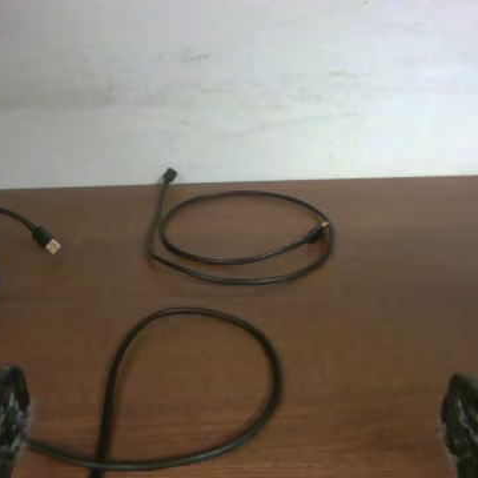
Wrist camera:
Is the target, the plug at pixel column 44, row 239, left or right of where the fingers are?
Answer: It's left for the plug at pixel column 44, row 239.
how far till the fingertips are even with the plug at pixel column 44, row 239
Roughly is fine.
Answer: It's 35 centimetres.
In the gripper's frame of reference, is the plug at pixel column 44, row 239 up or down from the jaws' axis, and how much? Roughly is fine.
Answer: Go 13 centimetres down.
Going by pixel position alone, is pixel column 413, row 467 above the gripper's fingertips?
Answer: No.
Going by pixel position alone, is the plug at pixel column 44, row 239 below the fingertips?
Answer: No.
